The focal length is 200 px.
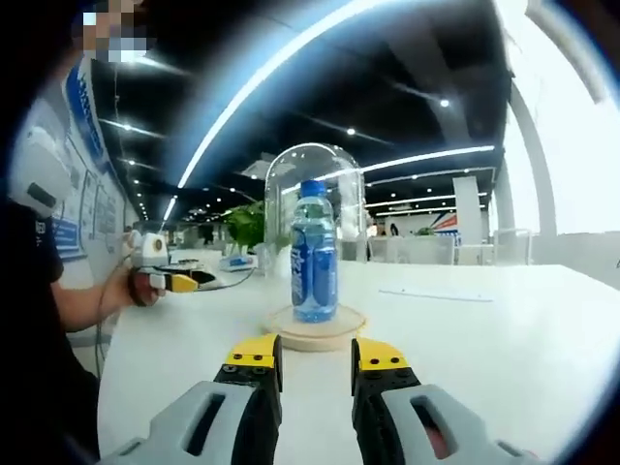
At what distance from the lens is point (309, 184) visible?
29.6cm

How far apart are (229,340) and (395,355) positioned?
0.762ft

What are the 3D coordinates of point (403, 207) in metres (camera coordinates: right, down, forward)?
(2.250, -0.813, 5.013)

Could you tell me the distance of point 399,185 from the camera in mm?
4993

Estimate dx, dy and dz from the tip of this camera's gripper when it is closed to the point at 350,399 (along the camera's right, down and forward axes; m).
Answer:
(0.015, 0.077, 0.001)

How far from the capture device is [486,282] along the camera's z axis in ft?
1.476

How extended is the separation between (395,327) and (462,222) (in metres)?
5.257

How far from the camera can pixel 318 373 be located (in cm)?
17.2

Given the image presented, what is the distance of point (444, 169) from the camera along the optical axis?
407.2 centimetres

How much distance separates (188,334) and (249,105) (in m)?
3.133

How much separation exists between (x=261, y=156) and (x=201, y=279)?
13.309ft

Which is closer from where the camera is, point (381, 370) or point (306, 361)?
point (381, 370)

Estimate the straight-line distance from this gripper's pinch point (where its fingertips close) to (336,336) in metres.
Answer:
0.123

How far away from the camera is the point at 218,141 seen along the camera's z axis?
10.490 ft

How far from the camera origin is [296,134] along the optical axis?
3.233 m

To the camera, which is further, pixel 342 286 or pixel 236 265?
pixel 236 265

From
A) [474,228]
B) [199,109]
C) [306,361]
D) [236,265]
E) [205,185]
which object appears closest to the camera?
[306,361]

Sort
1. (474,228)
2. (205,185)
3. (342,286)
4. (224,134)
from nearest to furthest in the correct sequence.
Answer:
(342,286) < (224,134) < (474,228) < (205,185)

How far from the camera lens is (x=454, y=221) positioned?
4.500 meters

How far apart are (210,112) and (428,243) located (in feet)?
10.606

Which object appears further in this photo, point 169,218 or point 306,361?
point 169,218

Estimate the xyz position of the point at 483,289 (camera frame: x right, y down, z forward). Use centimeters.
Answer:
(43.3, 13.1, 39.2)

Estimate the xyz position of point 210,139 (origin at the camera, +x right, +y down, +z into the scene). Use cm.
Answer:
(-174.6, -163.1, 273.2)

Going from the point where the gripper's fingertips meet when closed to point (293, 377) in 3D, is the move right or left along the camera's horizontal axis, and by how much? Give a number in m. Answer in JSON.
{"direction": "left", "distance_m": 0.035}

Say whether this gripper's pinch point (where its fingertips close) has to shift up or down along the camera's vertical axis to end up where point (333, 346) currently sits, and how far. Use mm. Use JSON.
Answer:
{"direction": "down", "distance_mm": 75}

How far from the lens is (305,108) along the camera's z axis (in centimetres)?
259.6

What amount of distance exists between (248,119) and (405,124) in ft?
8.385
